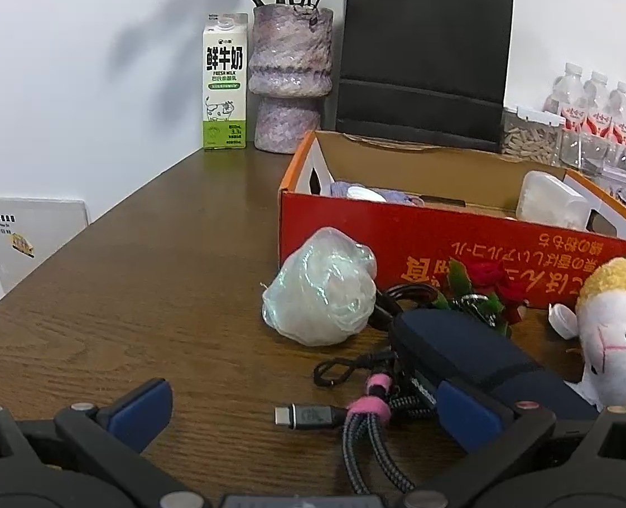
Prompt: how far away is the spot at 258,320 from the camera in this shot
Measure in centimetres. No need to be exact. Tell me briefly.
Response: In this image, the depth of the spot at 258,320 is roughly 27cm.

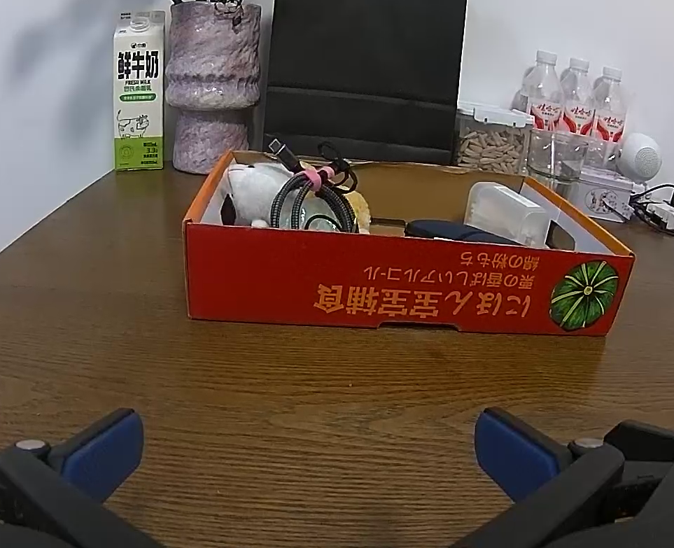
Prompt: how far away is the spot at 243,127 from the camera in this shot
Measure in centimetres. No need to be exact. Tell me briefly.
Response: In this image, the depth of the spot at 243,127 is roughly 71cm.

